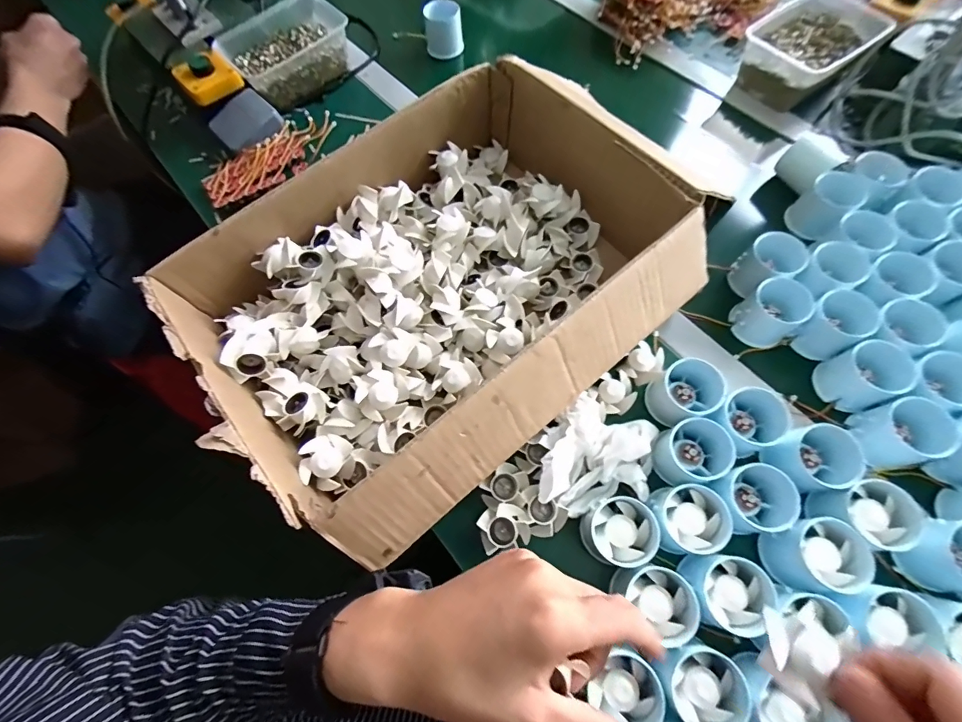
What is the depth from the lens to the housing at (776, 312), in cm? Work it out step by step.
Edges: (740, 341), (803, 285)
Physical size across the view ≈ 8.5 cm
Size in pixels = √((803 - 740)² + (341 - 285)²) = 84 px
Focal length ≈ 420 px
Depth = focal length × physical size / size in pixels = 420 × 8.5 / 84 = 42.5 cm
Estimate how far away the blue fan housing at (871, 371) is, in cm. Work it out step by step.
Edges: (817, 395), (910, 356)
Physical size across the view ≈ 9.4 cm
Size in pixels = √((910 - 817)² + (395 - 356)²) = 101 px
Depth = focal length × physical size / size in pixels = 420 × 9.4 / 101 = 39.1 cm
